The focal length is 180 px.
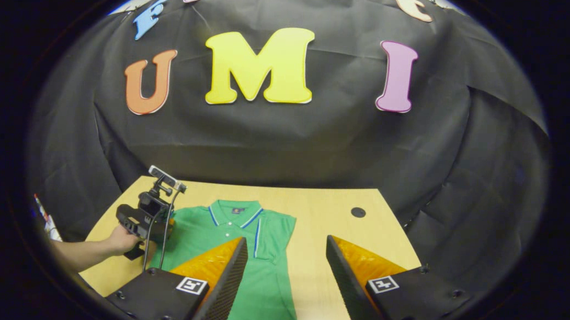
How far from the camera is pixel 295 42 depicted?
448 mm

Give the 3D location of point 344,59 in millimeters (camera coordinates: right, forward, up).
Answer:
(191, 463, 376)

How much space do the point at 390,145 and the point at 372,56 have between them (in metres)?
0.384

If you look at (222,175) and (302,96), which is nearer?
(302,96)

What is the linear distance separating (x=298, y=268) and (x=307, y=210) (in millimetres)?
243

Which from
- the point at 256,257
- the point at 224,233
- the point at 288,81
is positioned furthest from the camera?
the point at 288,81

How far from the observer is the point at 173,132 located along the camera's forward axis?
22.77 inches

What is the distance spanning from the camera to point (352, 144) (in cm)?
59.5

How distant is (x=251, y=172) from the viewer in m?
0.665

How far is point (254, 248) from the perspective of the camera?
0.397 m

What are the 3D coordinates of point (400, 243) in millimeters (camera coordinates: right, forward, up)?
(348, 384, -278)

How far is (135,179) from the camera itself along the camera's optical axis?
27.20 inches

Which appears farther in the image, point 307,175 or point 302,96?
point 307,175

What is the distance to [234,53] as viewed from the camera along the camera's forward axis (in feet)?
1.523

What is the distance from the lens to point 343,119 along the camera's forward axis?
55.1 cm

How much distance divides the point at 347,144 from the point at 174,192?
2.304 ft

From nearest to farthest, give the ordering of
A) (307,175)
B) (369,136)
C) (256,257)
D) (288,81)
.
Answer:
1. (256,257)
2. (288,81)
3. (369,136)
4. (307,175)

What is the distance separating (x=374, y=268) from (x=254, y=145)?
56.5cm

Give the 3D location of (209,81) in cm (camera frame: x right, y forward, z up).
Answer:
(-25.6, 50.7, 30.9)

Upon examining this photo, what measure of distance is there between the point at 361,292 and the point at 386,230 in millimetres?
513

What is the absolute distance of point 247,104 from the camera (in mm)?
544

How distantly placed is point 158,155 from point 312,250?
2.390ft

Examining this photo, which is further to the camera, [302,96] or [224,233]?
[302,96]
